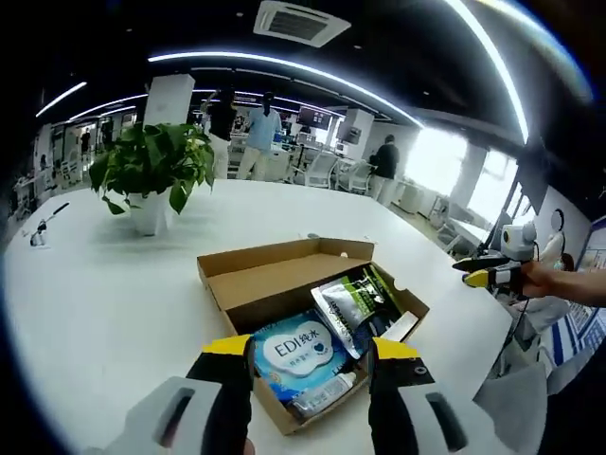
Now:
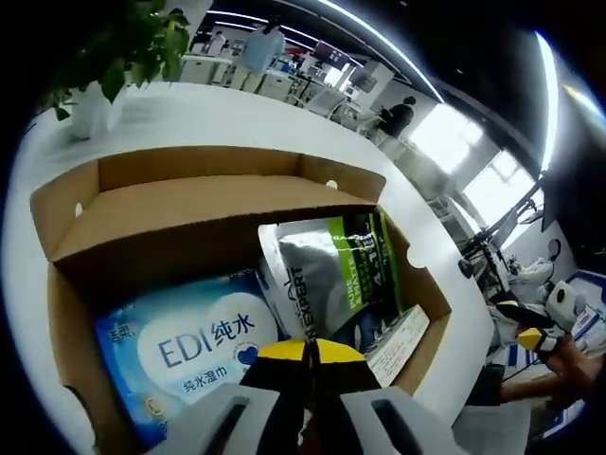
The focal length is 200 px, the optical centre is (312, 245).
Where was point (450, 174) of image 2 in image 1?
[449, 197]
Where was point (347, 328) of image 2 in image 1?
[364, 324]
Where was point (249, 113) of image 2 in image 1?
[270, 204]
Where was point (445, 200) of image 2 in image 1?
[451, 224]
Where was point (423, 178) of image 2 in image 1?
[428, 208]
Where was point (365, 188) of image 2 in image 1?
[362, 253]
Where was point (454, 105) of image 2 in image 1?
[434, 126]
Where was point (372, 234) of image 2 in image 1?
[367, 278]
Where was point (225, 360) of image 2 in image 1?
[308, 350]
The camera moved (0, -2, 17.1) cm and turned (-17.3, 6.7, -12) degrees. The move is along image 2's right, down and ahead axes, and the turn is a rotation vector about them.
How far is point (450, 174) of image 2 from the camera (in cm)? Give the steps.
Same point in image 1: (449, 197)
Lens distortion: too large to triangulate
Depth by eye ≈ 343.5 cm
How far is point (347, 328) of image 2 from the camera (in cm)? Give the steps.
Same point in image 1: (364, 324)
Lens distortion: too large to triangulate
Depth by eye ≈ 12.9 cm
